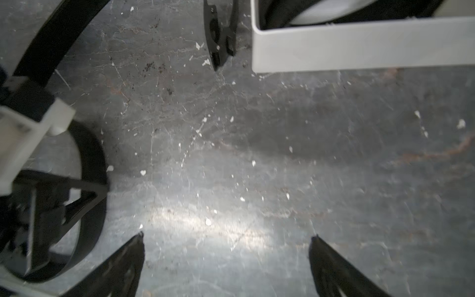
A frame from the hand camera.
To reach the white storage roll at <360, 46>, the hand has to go right.
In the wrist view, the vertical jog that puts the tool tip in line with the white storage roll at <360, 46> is 10 cm up.
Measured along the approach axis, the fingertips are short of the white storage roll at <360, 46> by 14 cm.
